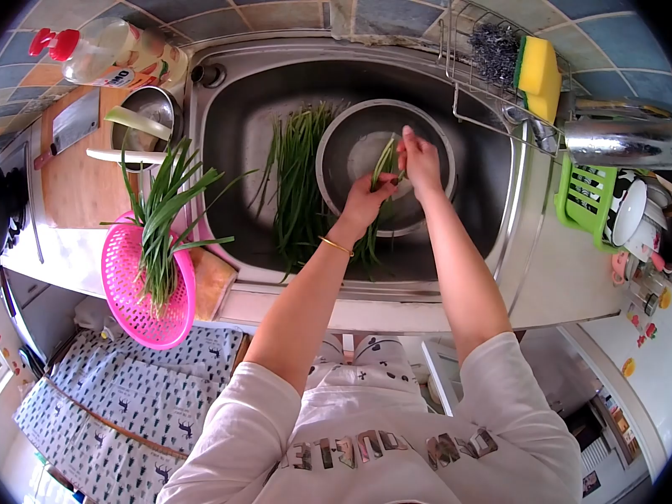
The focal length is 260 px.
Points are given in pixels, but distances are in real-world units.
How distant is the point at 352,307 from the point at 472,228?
0.288 metres

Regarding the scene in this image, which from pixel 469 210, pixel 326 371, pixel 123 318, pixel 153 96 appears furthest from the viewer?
pixel 326 371

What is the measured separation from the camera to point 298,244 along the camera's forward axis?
19.74 inches

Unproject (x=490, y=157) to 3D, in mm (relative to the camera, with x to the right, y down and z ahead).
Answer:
(284, -175, 391)

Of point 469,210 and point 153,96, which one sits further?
point 469,210

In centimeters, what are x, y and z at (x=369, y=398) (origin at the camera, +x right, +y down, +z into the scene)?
(6.9, 29.6, 46.0)

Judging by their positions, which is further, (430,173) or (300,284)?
(430,173)

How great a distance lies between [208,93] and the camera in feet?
0.964

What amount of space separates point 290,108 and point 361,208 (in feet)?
0.887

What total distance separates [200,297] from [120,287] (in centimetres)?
17.6

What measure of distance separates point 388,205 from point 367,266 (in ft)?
0.453

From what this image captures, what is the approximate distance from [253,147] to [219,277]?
0.899ft

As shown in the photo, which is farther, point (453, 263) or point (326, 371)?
point (326, 371)

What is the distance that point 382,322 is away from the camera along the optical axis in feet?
1.474

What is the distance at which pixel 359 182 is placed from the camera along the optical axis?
16.36 inches

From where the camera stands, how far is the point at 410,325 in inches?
17.91

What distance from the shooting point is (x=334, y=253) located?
1.197 feet

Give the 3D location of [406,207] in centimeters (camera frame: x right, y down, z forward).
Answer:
(15.3, -9.6, 54.4)

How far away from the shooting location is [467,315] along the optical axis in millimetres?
304

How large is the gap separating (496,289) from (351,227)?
22.8 centimetres

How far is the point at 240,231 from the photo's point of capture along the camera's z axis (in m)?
0.491

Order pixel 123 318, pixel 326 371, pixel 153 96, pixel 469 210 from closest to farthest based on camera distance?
pixel 153 96, pixel 123 318, pixel 469 210, pixel 326 371

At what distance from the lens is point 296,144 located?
478 mm
